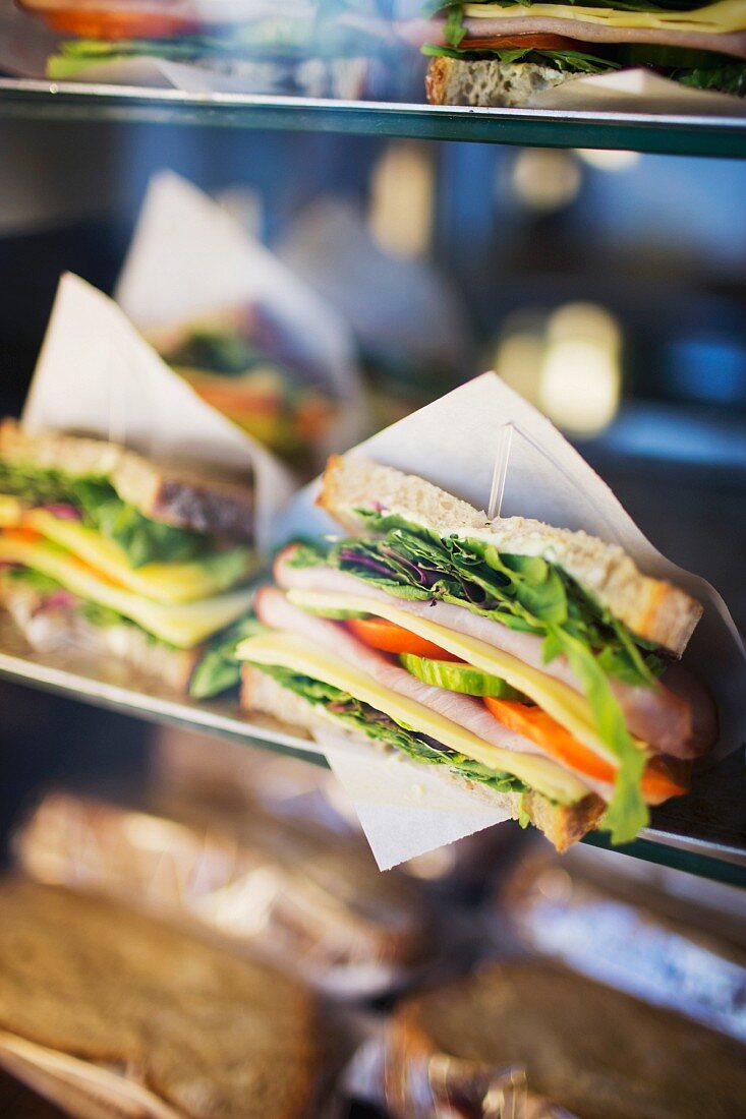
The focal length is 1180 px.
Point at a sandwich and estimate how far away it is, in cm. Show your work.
Location: (485, 655)
Endpoints: (277, 564), (707, 749)
Size in the image = sqrt((707 - 277)^2 + (749 - 564)^2) = 468 px
Actual size: about 13.4 cm
Depth = focal length * actual size / size in the image = 1180 * 13.4 / 468 = 33.8 cm
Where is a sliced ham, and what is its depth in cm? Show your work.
Location: (634, 703)
Endpoints: (281, 555), (711, 737)
Size in the image = sqrt((711 - 281)^2 + (737 - 555)^2) = 467 px
Actual size: about 13.0 cm
Depth = focal length * actual size / size in the image = 1180 * 13.0 / 467 = 32.8 cm
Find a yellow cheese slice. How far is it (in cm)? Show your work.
Location: (478, 657)
Endpoints: (287, 593), (639, 745)
Size in the image = sqrt((639 - 287)^2 + (745 - 593)^2) = 383 px
Actual size: about 10.7 cm
Depth = focal length * actual size / size in the image = 1180 * 10.7 / 383 = 33.0 cm
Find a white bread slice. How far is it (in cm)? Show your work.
Location: (515, 538)
Endpoints: (327, 468), (700, 615)
Size in the image = sqrt((700 - 327)^2 + (615 - 468)^2) = 401 px
Actual size: about 11.0 cm
Depth = focal length * actual size / size in the image = 1180 * 11.0 / 401 = 32.4 cm
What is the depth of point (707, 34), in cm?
30.6
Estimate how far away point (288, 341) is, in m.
0.583
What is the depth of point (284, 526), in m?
0.442
